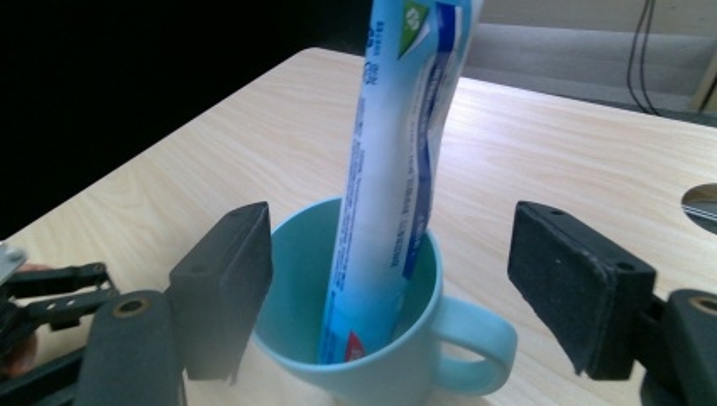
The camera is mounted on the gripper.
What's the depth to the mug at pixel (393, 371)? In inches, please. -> It's about 5.5 in away.
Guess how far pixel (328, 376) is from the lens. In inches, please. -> 5.2 in, roughly.
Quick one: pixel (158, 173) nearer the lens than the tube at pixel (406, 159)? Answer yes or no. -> no
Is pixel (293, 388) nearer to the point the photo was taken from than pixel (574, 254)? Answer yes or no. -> no
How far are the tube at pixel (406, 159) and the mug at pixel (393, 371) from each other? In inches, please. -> 3.1 in or so.
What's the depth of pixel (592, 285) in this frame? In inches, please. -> Pixel (592, 285) sits about 2.7 in away.
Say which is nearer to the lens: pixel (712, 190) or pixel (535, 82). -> Pretty sure it's pixel (712, 190).
